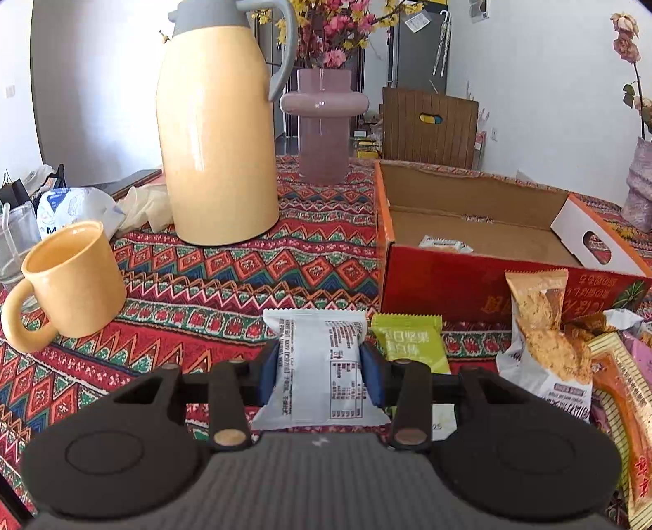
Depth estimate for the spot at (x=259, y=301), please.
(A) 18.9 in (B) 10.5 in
B
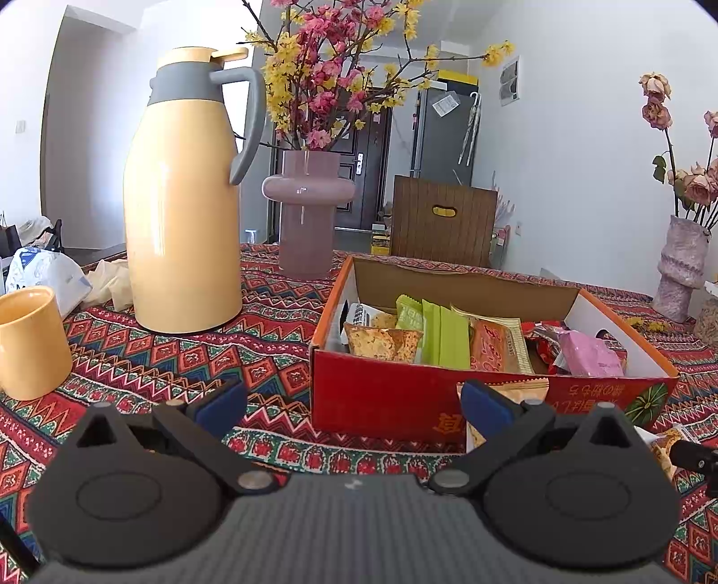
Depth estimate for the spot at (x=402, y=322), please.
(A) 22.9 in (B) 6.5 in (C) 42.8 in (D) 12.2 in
D
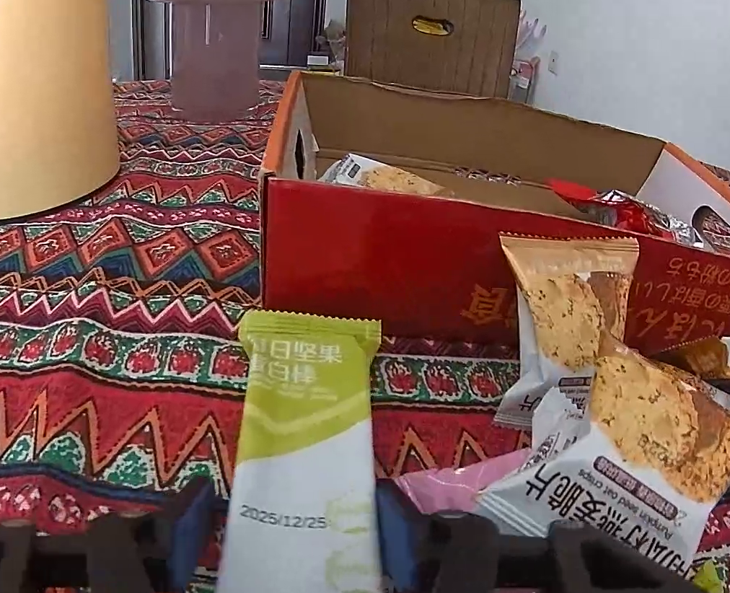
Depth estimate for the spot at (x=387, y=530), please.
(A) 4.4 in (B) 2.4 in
A
